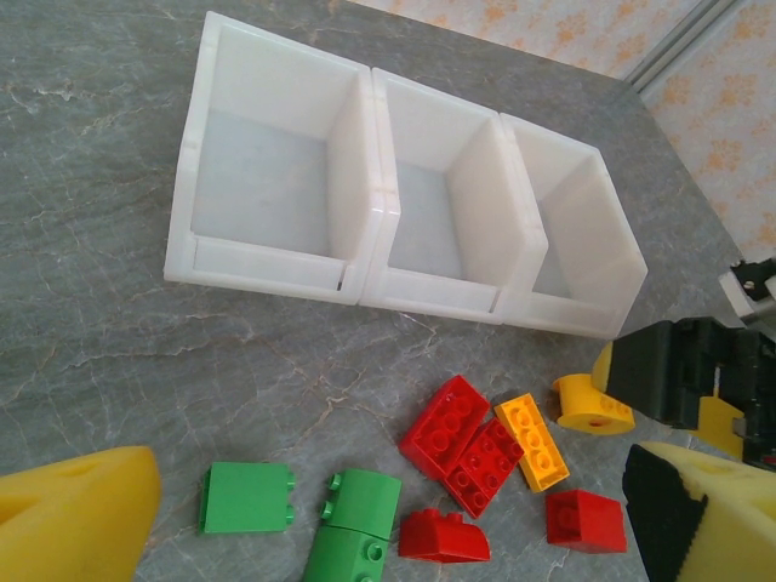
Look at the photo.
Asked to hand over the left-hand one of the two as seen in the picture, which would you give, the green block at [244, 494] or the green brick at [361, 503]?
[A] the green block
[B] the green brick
[A] the green block

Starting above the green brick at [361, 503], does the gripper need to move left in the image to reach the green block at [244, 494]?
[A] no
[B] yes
[B] yes

